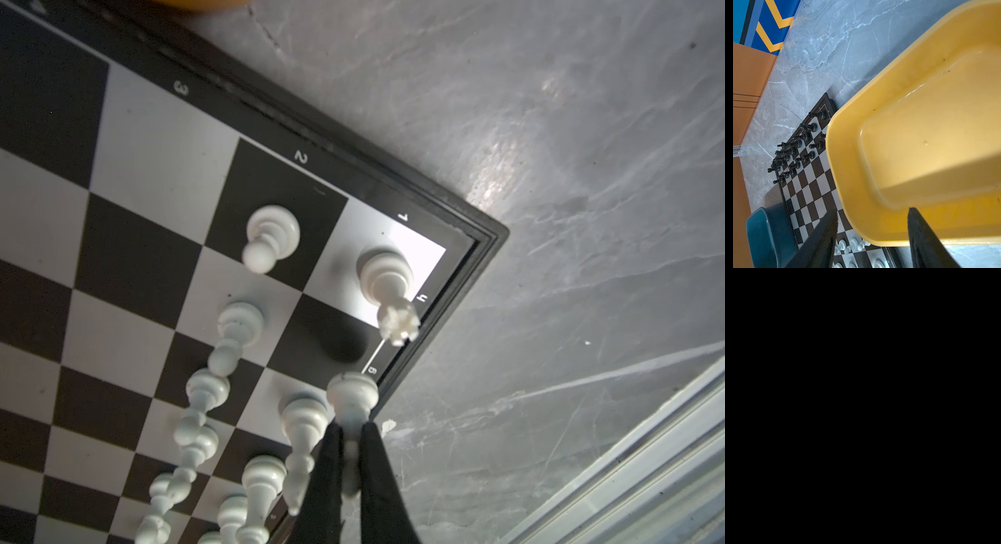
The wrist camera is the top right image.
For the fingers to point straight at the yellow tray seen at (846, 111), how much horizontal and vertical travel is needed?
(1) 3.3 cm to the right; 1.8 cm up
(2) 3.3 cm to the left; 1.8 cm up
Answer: 2
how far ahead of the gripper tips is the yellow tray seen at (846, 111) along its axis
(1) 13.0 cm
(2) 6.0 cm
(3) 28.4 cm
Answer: 1
